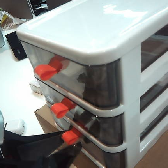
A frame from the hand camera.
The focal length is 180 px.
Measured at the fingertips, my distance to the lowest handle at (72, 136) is 12.4 cm.
